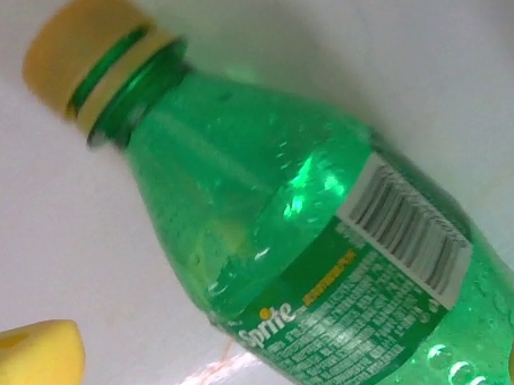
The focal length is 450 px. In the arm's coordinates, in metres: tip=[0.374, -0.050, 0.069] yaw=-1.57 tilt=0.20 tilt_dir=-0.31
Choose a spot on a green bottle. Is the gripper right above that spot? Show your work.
Green bottle: pixel (395, 307)
Where the gripper would land: (286, 245)
Offset right in the picture ≈ 0.020 m
Offset up in the picture ≈ 0.008 m, after correcting for the viewing angle (in raw pixels, the point is below the landing spot)
Picture right, in the arm's axes = (cos(yaw), sin(yaw)) = (cos(-1.57), sin(-1.57)) = (0.001, -1.000)
Picture up, in the arm's axes = (-sin(yaw), cos(yaw)) = (1.000, 0.001)
Move = offset right × picture right + offset up × picture up = 0.020 × (0.001, -1.000) + 0.008 × (1.000, 0.001) = (0.008, -0.020) m
Target = tip + move = (0.374, -0.050) + (0.008, -0.020) = (0.382, -0.070) m
Distance to move = √(0.008² + (-0.020)²) = 0.022 m
Lined up (within 0.02 m)? 0.022 ≥ 0.02, so no
